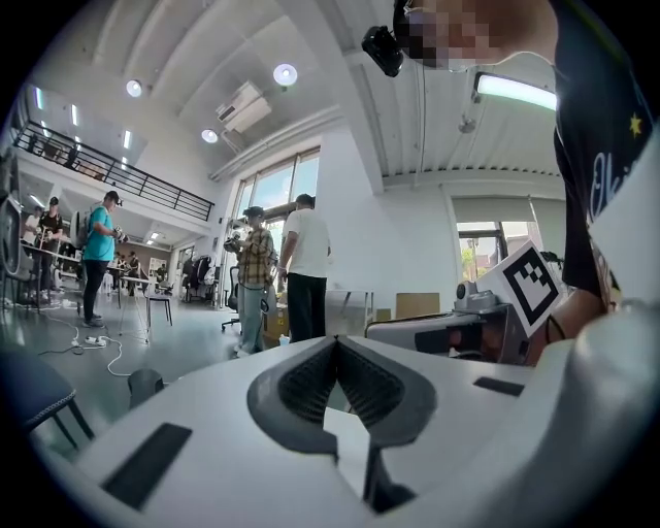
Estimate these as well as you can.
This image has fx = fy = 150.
the point at (240, 351) further than 0.8 m from cam
Answer in JSON.

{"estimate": true}

Hey, which is nearer the camera, the point at (300, 268) or the point at (430, 203)? Answer in JSON.

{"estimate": "point at (300, 268)"}

Which of these is closer to the viewer: the point at (370, 299) or the point at (224, 208)? Answer in JSON.

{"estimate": "point at (370, 299)"}

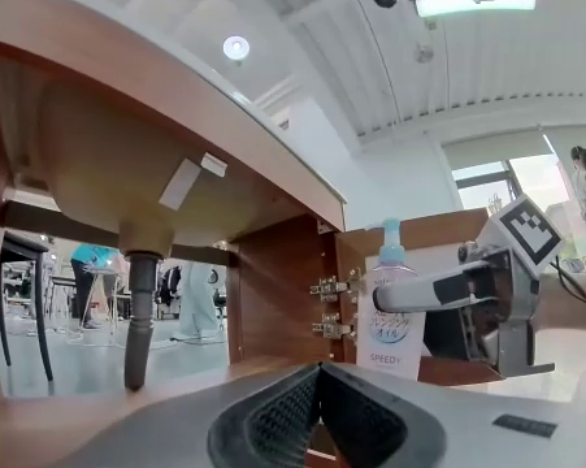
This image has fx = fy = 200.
the point at (342, 135) further than 1.2 m from cam
Answer in JSON.

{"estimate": true}

Hey, which is nearer the camera, the point at (428, 142) or the point at (407, 272)? Answer in JSON.

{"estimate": "point at (407, 272)"}

Which of these is closer to the viewer: the point at (173, 185) or the point at (408, 228)? Answer in JSON.

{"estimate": "point at (173, 185)"}

